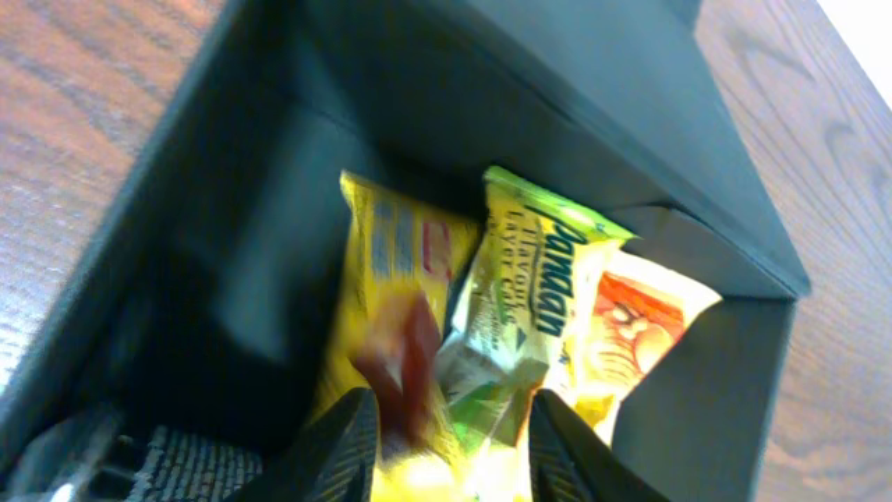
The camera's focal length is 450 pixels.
Query: Which ways, and how much each, should the gripper shift so its fingertips land on the packet located at x=549, y=244 in inches?
Result: 1.3 inches right; 0.4 inches up; 2.4 inches forward
